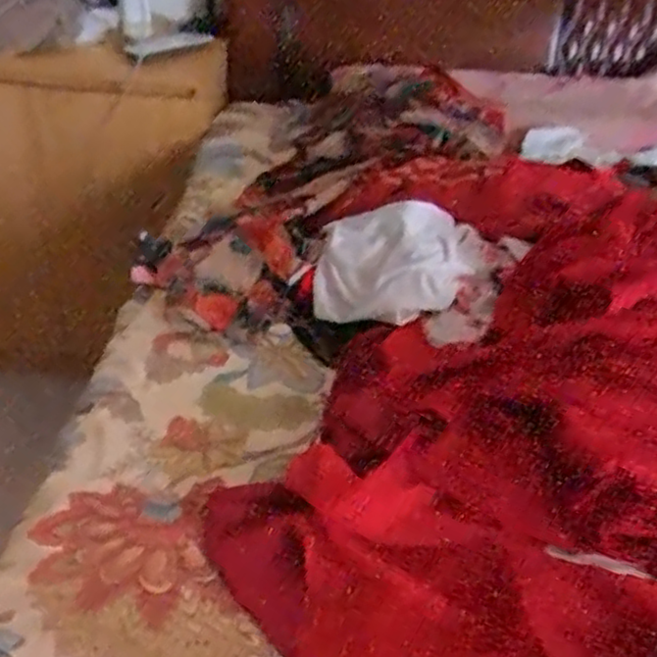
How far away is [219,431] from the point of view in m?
0.625

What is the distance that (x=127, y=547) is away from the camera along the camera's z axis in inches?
20.38

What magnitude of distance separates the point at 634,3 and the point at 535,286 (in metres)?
0.815

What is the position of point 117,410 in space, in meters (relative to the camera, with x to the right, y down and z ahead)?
(-0.194, 0.075, 0.646)

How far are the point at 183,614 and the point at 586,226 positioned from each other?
1.836ft

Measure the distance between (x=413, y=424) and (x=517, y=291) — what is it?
0.180 m

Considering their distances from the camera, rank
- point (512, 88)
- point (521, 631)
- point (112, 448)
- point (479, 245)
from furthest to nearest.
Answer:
1. point (512, 88)
2. point (479, 245)
3. point (112, 448)
4. point (521, 631)

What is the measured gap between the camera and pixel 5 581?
19.46 inches

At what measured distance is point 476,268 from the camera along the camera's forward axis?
0.721 metres

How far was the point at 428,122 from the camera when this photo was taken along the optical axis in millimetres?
988

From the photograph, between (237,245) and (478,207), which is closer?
(237,245)

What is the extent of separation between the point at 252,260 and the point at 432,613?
445 mm

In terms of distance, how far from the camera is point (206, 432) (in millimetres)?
623

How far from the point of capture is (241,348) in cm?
71.2

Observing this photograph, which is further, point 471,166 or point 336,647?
point 471,166

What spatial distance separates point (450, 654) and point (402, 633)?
3.6 centimetres

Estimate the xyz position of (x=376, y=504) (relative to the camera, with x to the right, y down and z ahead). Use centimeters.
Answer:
(3.7, 13.7, 54.6)

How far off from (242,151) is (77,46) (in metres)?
0.385

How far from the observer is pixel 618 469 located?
0.493m

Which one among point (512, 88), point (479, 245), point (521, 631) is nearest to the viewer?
point (521, 631)

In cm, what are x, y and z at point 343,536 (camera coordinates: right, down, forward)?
(1.1, 15.6, 52.6)

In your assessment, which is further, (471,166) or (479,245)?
(471,166)

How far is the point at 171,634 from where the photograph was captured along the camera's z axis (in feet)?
1.527
